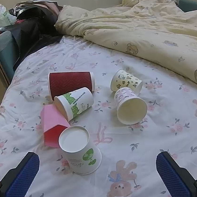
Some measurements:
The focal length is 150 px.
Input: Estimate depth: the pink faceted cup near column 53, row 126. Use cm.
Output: 27.3 cm
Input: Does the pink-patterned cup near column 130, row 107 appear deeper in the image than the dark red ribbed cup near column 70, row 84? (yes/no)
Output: No
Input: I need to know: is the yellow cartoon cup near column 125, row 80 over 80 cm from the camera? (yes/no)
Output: No
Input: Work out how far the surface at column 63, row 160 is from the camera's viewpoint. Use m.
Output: 0.280 m
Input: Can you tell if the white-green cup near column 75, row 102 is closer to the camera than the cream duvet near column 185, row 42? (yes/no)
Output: Yes
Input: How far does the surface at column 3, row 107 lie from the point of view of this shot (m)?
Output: 0.417 m
